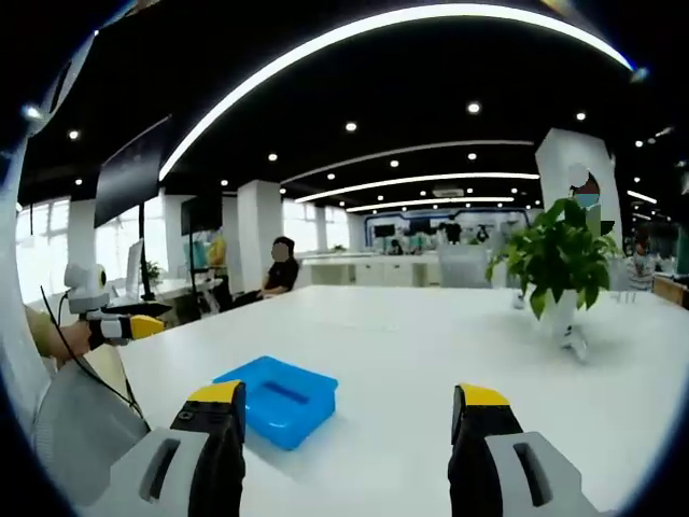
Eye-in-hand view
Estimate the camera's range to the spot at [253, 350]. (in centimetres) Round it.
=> 52 cm
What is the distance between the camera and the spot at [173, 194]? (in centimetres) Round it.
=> 329 cm
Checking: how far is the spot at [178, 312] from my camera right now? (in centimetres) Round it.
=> 217 cm
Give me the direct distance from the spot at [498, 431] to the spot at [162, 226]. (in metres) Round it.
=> 4.80 m
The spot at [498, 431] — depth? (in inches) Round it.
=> 3 in
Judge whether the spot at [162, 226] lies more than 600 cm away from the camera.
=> no
